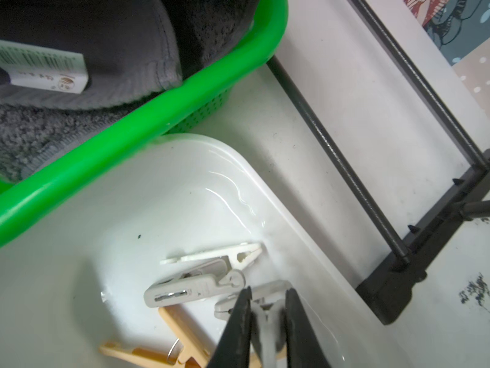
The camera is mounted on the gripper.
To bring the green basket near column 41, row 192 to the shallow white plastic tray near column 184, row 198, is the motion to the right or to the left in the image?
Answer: right
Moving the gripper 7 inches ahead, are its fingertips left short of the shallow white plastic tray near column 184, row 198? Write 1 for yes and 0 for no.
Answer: 0
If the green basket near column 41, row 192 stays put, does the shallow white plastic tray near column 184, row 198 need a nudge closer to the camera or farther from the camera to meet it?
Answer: closer
